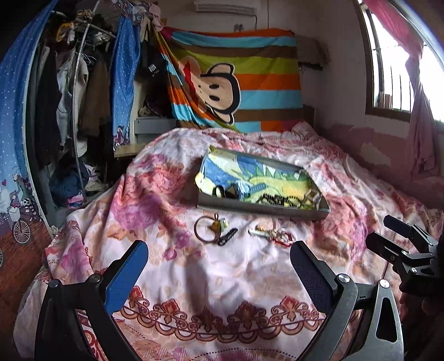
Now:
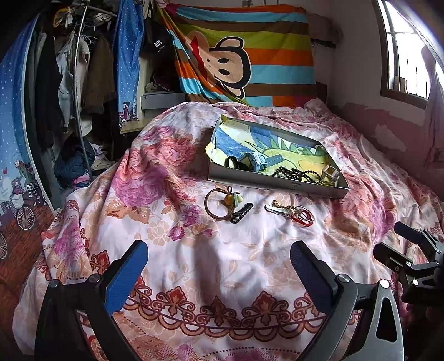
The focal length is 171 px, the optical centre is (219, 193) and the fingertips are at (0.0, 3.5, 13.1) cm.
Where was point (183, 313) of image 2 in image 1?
[177, 321]
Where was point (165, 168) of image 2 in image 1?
[158, 196]
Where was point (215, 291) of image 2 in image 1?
[204, 302]
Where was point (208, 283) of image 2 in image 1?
[198, 296]
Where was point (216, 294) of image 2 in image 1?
[205, 305]
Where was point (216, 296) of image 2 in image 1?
[205, 307]
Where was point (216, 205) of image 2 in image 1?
[204, 230]
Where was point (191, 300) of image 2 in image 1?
[184, 310]
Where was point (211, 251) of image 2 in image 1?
[200, 269]
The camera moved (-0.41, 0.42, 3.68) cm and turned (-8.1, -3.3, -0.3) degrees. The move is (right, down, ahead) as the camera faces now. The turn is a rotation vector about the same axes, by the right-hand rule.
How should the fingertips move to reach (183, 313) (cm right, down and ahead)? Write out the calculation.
Match in image 1: (177, 321)
Lens distortion: too large to triangulate
Estimated depth ≈ 14.1 cm
Right of the camera ≈ -3.7 cm
Down from the camera ≈ 12.3 cm
From the fingertips = (right, down, depth) − fingertips = (-3.7, 12.3, 14.1) − (0.0, 3.5, 13.1) = (-3.7, 8.8, 1.0) cm
Is that point where the fingertips would close? no
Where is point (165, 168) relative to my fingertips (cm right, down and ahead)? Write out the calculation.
Match in image 1: (158, 196)
Lens distortion: small
Corrected for the turn = (158, 196) rotated by (8.1, 3.3, 0.3) degrees = (169, 172)
Parallax in x = 169 − 165 = 4 px, too small to triangulate
Estimated depth ≈ 31.7 cm
Right of the camera ≈ -10.5 cm
Down from the camera ≈ -4.7 cm
From the fingertips = (right, down, depth) − fingertips = (-10.5, -4.7, 31.7) − (0.0, 3.5, 13.1) = (-10.5, -8.2, 18.6) cm
Is that point where the fingertips would close? no
